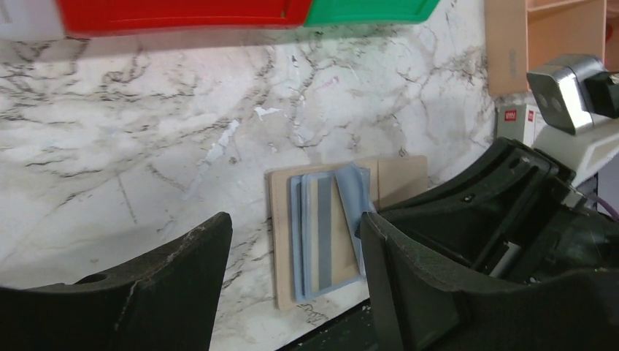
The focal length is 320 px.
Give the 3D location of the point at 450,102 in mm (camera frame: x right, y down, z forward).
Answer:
(146, -82, 333)

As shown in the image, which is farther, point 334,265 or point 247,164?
point 334,265

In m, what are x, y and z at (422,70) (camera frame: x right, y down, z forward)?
(0.106, -0.105, 0.304)

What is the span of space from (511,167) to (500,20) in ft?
0.795

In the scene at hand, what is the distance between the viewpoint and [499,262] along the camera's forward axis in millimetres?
194

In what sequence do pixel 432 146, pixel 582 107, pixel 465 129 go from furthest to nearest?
pixel 465 129 → pixel 432 146 → pixel 582 107

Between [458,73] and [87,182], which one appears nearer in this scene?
[87,182]

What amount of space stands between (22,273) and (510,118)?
0.451m

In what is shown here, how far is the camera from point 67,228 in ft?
0.524

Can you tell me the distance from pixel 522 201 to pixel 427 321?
154 mm

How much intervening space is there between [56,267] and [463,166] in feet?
1.203

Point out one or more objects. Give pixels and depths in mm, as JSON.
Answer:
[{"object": "credit card", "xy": [325, 227], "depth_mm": 237}]

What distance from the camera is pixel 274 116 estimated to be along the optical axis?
0.722 ft

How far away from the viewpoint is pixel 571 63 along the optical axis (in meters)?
0.178

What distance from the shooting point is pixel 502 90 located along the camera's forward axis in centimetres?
36.2

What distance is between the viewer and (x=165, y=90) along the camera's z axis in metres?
0.180

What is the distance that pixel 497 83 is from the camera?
36.5 cm

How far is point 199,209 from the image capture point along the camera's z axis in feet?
0.644
